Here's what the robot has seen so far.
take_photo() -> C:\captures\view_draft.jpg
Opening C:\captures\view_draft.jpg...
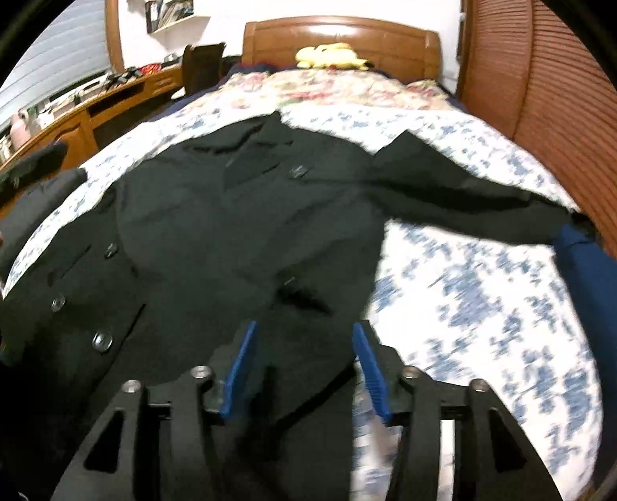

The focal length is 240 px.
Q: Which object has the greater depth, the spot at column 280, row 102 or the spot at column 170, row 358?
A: spot at column 280, row 102
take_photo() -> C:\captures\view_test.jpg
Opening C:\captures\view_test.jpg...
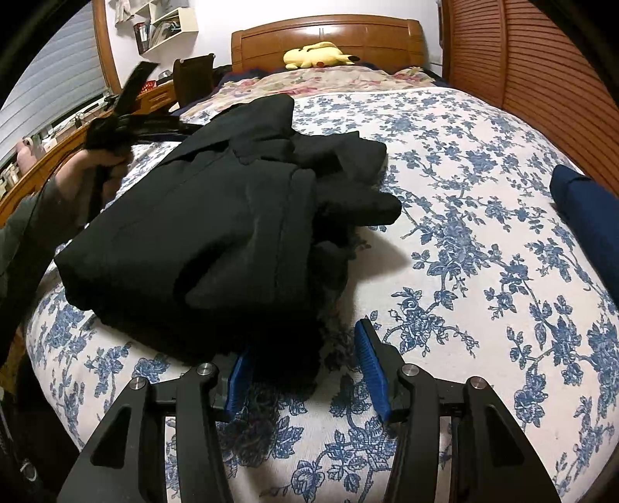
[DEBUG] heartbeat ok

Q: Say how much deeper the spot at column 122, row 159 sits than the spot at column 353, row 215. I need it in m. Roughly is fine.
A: 0.07
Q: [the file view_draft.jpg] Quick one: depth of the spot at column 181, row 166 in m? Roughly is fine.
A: 0.36
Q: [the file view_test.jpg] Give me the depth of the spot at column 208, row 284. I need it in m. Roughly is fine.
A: 0.09
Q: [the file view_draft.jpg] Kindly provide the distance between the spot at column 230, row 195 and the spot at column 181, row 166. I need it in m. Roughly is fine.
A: 0.16
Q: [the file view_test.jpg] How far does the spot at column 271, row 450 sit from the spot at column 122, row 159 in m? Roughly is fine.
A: 0.33
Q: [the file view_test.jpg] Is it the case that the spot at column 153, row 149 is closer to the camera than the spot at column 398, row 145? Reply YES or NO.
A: NO.
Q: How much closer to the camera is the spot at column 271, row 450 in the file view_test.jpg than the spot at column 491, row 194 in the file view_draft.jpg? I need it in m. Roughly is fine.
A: 0.18
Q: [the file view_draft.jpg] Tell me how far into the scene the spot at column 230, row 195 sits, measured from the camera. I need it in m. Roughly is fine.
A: 0.28
